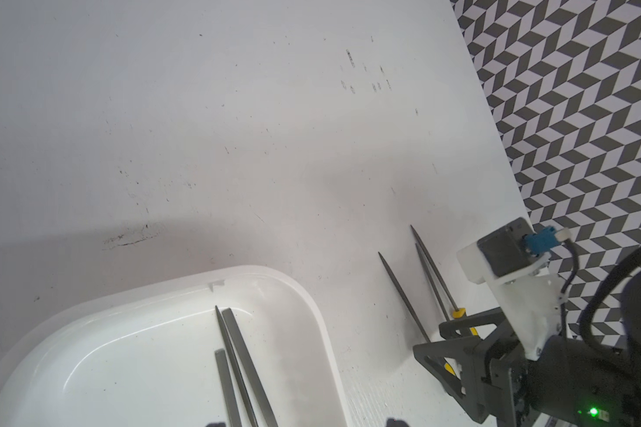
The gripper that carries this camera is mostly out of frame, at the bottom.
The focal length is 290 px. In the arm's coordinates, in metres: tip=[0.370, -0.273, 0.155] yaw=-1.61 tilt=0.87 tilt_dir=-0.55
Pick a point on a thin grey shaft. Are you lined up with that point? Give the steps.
Thin grey shaft: pixel (233, 330)
Spot straight below the gripper: (187, 376)
Error right in the picture: about 0.034 m
Error up in the picture: about 0.031 m
Picture right, in the arm's axes = (cos(yaw), sin(yaw)) = (cos(-1.61), sin(-1.61)) = (-0.039, -0.999)
Picture up, in the arm's axes = (-sin(yaw), cos(yaw)) = (0.999, -0.039)
Move = error right * picture right + error up * picture up = 0.034 * (-0.039, -0.999) + 0.031 * (0.999, -0.039) = (0.030, -0.035) m
Goal = tip + move = (0.370, -0.273) + (0.030, -0.035) = (0.400, -0.308) m
Length of the move = sqrt(0.030^2 + (-0.035)^2) = 0.046 m
Lined up (within 0.02 m)? 0.046 >= 0.02, so no
